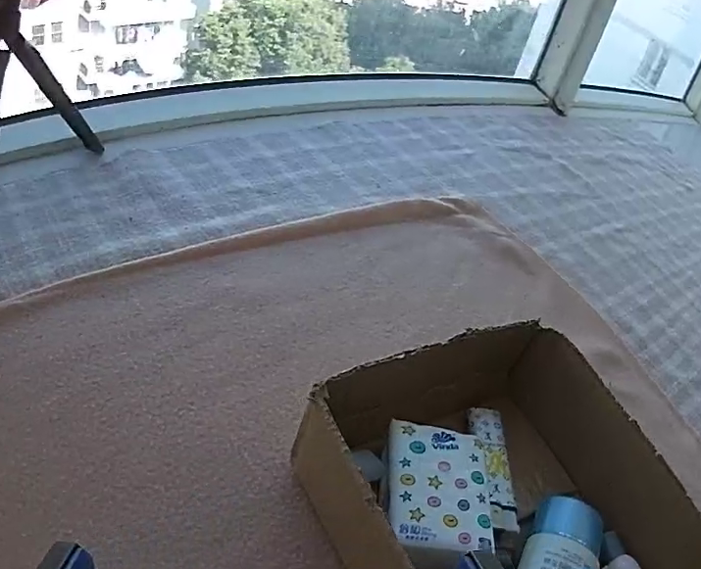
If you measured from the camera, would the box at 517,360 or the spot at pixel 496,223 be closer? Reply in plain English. When the box at 517,360 and the spot at pixel 496,223 are compared by distance to the camera, the closer is the box at 517,360.
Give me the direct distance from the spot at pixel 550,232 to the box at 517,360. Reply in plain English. The Euclidean distance from the spot at pixel 550,232 to the box at 517,360 measures 10.3 inches.
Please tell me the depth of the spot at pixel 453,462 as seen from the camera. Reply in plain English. The spot at pixel 453,462 is at a depth of 11.5 inches.
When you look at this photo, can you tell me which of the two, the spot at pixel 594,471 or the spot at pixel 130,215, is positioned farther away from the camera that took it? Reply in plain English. From the camera's viewpoint, the farther of the spot at pixel 594,471 and the spot at pixel 130,215 is the spot at pixel 130,215.
